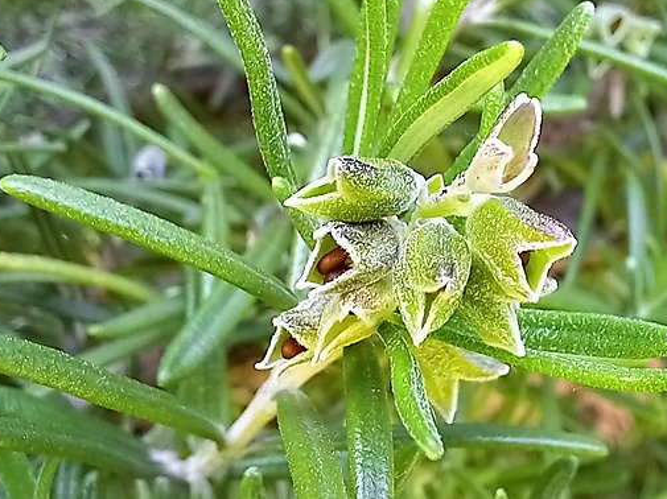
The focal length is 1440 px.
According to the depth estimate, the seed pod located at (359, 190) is 7.5 cm from the camera.
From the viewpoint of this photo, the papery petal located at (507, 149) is 7.2 cm away.
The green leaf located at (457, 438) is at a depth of 8.9 cm.
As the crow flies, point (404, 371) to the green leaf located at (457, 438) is 1.6 cm.
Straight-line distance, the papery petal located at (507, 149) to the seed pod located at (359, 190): 0.8 cm.
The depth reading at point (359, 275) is 7.5 cm.
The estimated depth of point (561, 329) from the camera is 7.9 cm.
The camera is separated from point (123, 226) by 7.5 cm.
